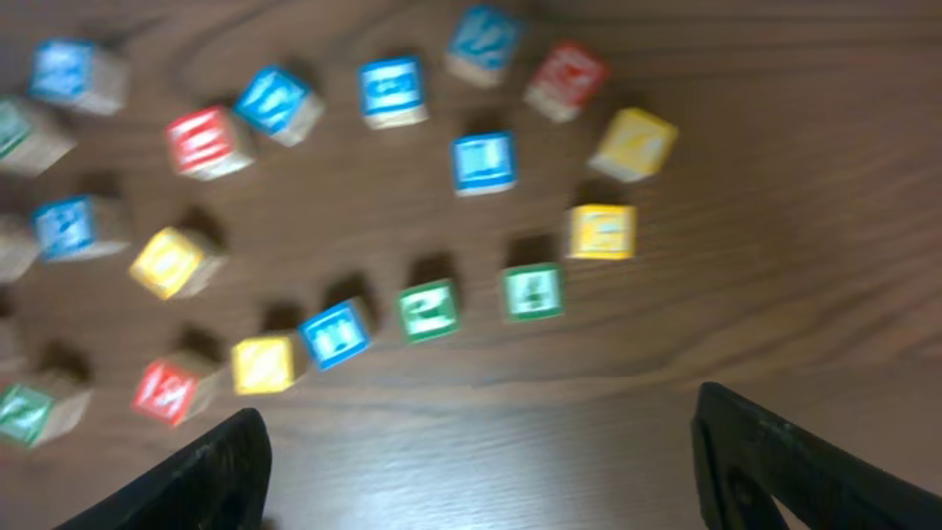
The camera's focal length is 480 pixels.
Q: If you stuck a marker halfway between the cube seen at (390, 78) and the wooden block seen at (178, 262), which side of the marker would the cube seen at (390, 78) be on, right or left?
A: right
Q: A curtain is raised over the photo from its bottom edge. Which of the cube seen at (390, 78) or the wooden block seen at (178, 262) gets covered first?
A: the wooden block
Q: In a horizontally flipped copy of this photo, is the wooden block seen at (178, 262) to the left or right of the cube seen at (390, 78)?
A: right
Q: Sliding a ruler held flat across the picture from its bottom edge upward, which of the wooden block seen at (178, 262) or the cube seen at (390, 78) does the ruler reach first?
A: the wooden block
